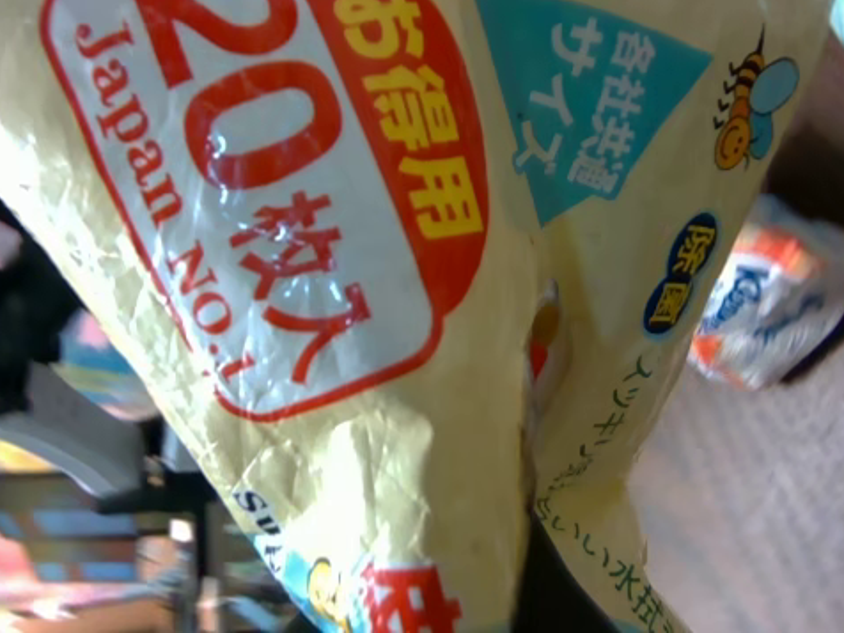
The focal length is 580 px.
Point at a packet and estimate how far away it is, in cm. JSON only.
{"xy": [804, 261], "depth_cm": 14.3}
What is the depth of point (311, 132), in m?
0.06
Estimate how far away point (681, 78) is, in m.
0.08
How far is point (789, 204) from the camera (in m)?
0.18
